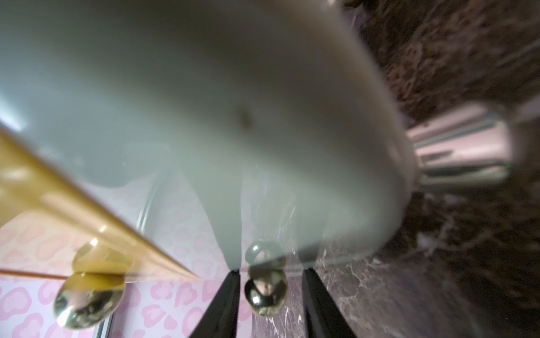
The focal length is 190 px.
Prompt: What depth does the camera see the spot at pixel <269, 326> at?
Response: Approx. 33.4 centimeters

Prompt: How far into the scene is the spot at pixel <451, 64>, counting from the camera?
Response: Approx. 7.0 centimeters

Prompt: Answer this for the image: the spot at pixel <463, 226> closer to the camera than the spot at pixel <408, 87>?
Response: Yes

